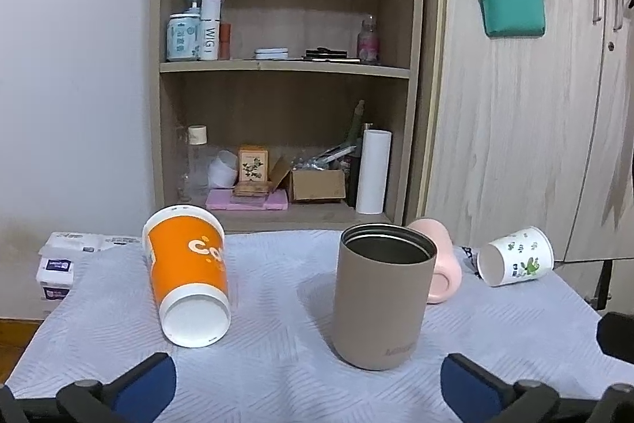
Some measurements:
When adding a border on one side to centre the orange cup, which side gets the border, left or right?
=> left
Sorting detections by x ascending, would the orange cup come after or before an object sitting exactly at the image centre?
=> before
